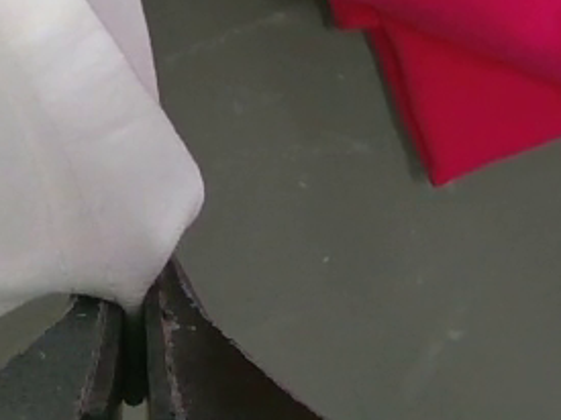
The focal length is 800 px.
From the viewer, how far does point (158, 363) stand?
0.306 feet

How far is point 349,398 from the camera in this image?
0.870ft

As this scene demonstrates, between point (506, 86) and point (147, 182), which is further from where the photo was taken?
point (506, 86)

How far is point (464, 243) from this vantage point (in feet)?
0.875

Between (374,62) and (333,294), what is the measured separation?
0.243ft

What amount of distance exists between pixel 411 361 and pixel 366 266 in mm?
35

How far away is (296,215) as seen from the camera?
25.5 cm

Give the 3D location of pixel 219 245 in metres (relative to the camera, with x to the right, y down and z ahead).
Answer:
(-0.020, 0.011, 0.252)

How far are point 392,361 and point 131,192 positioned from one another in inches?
5.05

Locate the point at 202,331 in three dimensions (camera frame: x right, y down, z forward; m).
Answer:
(-0.010, 0.015, 0.103)

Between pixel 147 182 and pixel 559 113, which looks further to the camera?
pixel 559 113

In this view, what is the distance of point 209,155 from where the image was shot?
0.812 feet

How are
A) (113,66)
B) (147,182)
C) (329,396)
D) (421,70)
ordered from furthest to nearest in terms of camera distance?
(329,396)
(421,70)
(113,66)
(147,182)

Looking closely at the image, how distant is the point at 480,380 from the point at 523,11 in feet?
0.403

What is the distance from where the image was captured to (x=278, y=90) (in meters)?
0.249

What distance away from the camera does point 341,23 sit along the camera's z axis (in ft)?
0.798

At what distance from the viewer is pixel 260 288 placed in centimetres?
25.5

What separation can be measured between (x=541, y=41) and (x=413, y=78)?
0.040m

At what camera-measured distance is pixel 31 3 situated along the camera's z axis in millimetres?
197

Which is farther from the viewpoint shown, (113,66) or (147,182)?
(113,66)

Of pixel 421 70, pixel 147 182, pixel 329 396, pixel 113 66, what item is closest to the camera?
pixel 147 182

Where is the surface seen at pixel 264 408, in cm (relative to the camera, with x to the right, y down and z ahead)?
(-0.2, 1.9, 8.0)
